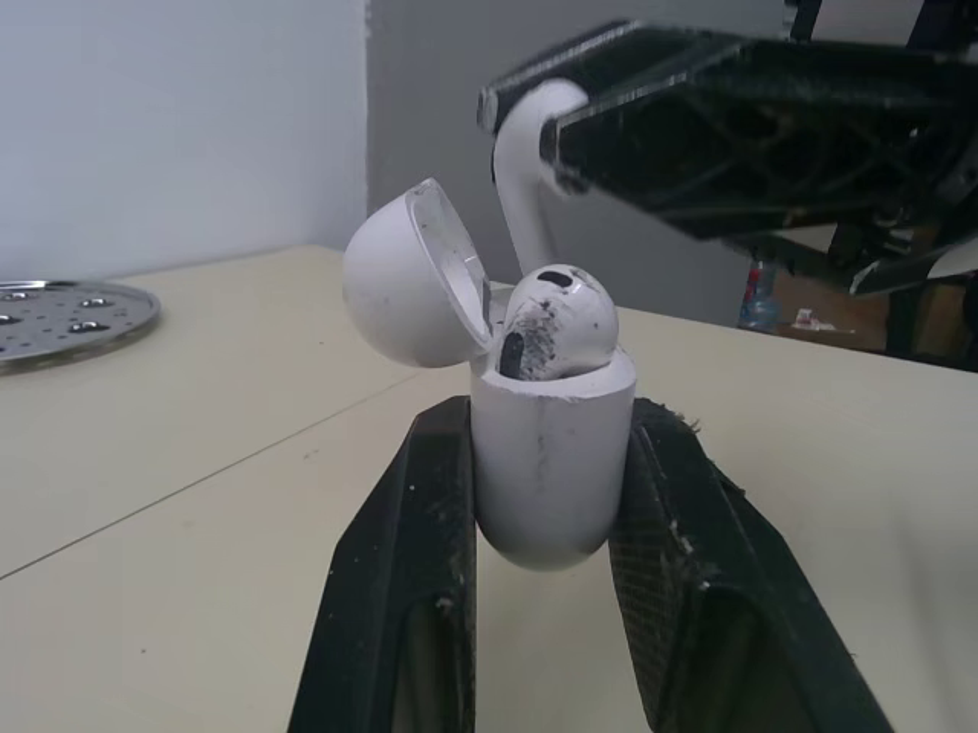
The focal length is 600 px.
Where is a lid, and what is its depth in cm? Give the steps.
Position in the image: (416, 286)
Edges: (377, 211), (453, 363)
Span in pixels = sqrt((453 - 377)^2 + (363 - 211)^2) = 170 px
Real span ≈ 2.1 cm
Depth = focal length * real span / span in pixels = 600 * 2.1 / 170 = 7.4 cm
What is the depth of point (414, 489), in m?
0.068
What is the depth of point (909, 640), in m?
0.214
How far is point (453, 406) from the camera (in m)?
0.085
